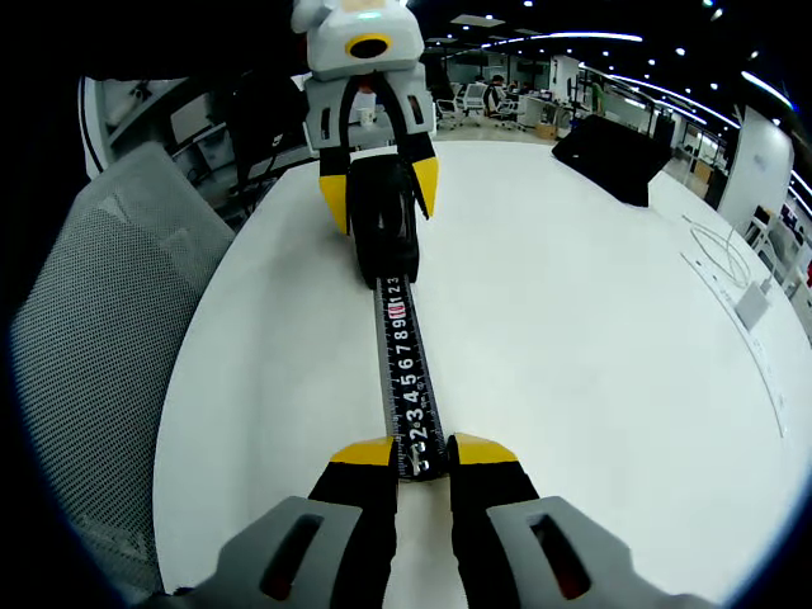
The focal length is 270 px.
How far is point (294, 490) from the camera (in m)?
0.107
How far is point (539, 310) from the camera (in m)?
0.177
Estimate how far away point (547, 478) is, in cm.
10.5
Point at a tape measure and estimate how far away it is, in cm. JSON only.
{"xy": [415, 428], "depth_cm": 12.0}
